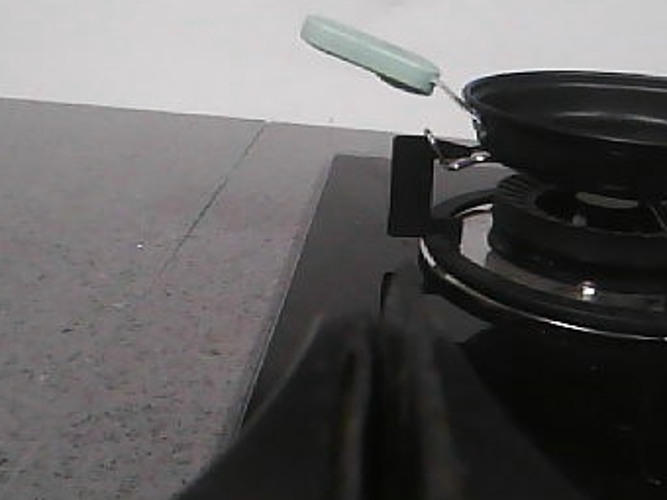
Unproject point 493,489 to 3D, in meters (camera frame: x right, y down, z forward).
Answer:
(0.012, 0.018, 0.076)

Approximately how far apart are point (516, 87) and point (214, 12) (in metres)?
0.31

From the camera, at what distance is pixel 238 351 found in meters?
0.38

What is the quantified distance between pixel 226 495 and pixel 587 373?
12.33 inches

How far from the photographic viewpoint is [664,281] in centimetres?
40.9

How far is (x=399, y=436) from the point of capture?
0.316 ft

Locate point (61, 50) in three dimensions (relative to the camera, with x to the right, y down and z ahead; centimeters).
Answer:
(-20.7, -15.3, 73.9)

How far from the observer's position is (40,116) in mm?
711

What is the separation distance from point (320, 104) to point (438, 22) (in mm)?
111

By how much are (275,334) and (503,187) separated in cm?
14.4

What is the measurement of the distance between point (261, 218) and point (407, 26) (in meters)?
0.26

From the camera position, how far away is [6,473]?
29.8 cm

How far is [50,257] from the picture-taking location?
45.8 cm

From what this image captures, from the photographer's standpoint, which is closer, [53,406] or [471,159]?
[53,406]

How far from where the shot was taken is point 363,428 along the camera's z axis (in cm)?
9.9

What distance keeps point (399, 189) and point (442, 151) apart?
2.7cm

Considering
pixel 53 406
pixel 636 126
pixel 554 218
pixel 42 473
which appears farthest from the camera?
pixel 636 126

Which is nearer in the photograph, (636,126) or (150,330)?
(150,330)

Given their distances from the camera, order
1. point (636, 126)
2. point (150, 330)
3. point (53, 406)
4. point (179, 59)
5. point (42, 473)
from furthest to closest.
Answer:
point (179, 59), point (636, 126), point (150, 330), point (53, 406), point (42, 473)

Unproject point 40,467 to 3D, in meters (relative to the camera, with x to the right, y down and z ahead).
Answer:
(-0.087, 0.064, 0.300)

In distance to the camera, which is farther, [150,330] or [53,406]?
[150,330]

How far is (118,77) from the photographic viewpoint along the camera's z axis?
0.74 m

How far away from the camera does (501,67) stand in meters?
0.72
